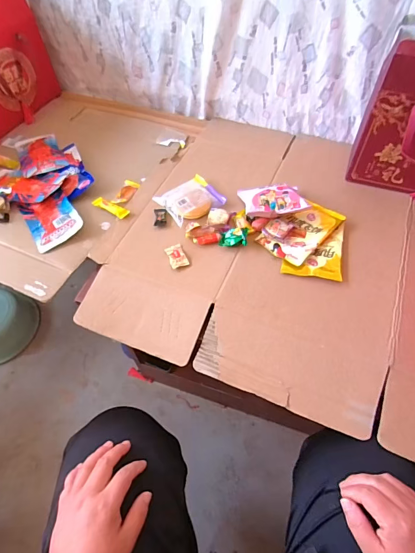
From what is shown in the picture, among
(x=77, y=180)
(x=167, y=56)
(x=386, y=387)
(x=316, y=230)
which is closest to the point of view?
(x=386, y=387)

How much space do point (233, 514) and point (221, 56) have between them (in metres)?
1.064

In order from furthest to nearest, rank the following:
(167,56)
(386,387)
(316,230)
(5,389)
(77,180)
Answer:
(5,389) → (167,56) → (77,180) → (316,230) → (386,387)

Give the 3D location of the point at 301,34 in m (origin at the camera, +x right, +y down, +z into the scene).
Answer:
(0.189, -0.488, 0.697)

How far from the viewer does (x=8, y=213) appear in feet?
2.334

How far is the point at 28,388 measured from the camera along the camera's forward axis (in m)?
1.004

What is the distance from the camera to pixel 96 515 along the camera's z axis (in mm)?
404

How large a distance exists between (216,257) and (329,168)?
35.6cm

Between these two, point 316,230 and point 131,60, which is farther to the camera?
point 131,60

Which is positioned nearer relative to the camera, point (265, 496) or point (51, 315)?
point (265, 496)

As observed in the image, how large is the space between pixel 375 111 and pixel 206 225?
0.365 m

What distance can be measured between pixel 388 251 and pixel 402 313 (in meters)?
0.127

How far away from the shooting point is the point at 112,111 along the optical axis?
937 mm

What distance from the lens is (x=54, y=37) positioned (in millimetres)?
915

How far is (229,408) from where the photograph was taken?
3.163ft

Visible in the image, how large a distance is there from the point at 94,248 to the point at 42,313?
56.2 cm

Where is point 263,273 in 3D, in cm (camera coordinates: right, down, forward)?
(10.0, -0.6, 61.7)

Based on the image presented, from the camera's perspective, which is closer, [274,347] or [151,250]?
[274,347]

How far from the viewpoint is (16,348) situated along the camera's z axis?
3.460ft

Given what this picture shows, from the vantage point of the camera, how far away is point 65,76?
99.0 cm

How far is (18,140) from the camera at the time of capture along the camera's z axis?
876mm

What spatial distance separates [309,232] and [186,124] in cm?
46.8

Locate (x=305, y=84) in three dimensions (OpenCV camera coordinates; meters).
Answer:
(0.215, -0.425, 0.764)
